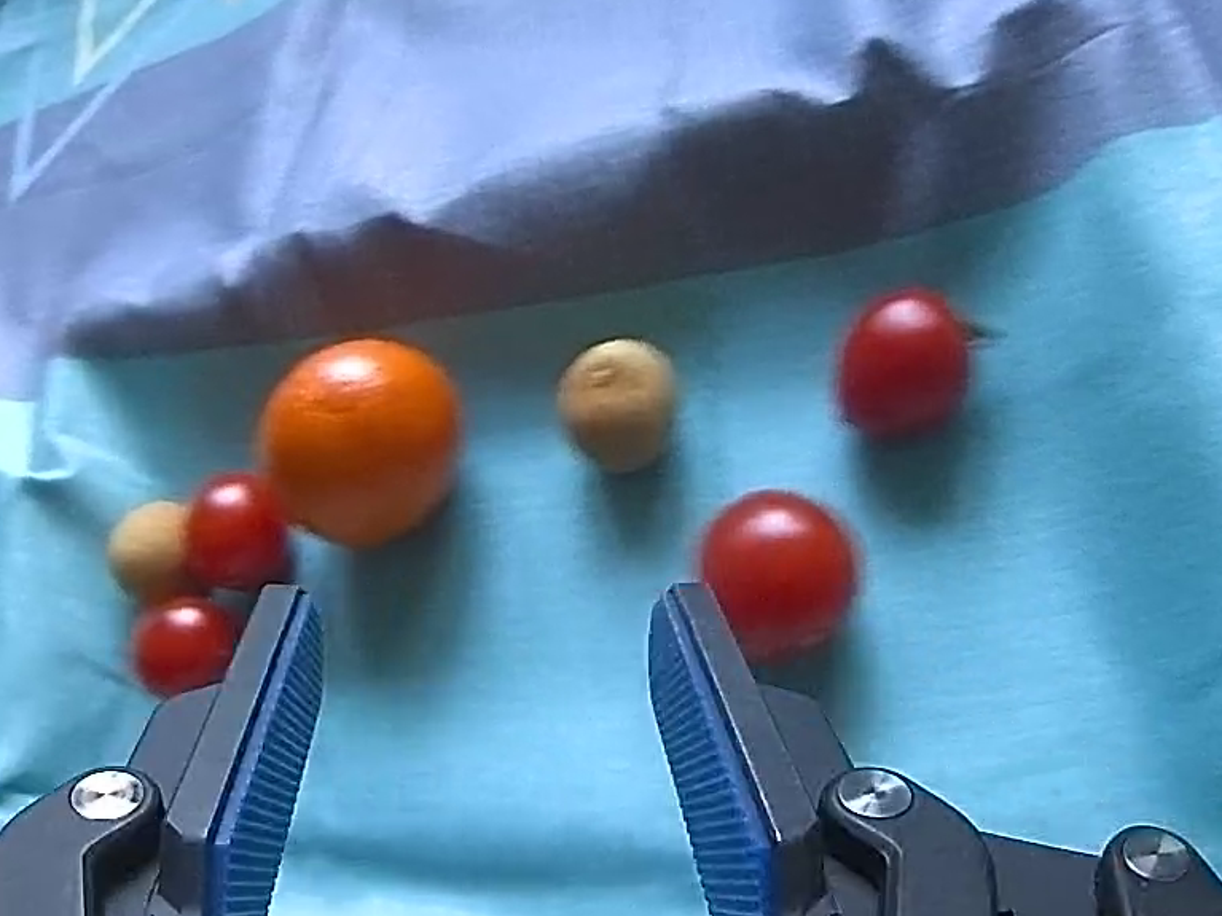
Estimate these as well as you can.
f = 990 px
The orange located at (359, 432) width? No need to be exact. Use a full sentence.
The physical width of the orange located at (359, 432) comes out to 4 centimetres.
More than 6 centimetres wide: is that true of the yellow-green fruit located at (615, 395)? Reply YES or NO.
NO.
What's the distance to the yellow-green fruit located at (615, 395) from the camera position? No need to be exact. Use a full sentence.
From the lens, the yellow-green fruit located at (615, 395) is about 20 centimetres away.
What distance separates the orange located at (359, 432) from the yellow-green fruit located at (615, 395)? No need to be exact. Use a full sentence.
In the real scene, the orange located at (359, 432) and the yellow-green fruit located at (615, 395) are separated by 5 centimetres, point to point.
